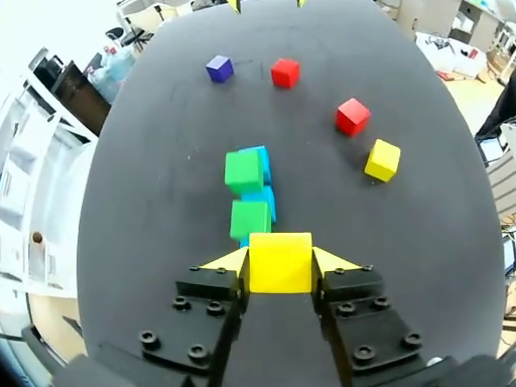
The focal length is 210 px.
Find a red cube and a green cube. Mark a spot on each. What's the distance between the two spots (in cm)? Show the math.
Red cube: pixel (354, 115), depth ~ 23.4 cm
Green cube: pixel (251, 216), depth ~ 16.7 cm
Gap across the image ~ 15.0 cm
Depth gap = 23.4 - 16.7 = 6.7 cm
Total distance = sqrt(gap across the image**2 + depth gap**2) = sqrt(15.0**2 + 6.7**2) = 16.4 cm
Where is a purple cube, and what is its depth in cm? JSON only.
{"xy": [220, 69], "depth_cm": 29.9}
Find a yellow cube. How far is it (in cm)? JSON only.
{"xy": [383, 160], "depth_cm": 20.6}
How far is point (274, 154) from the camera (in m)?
0.256
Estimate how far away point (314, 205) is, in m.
0.226
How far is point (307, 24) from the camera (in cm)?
38.4
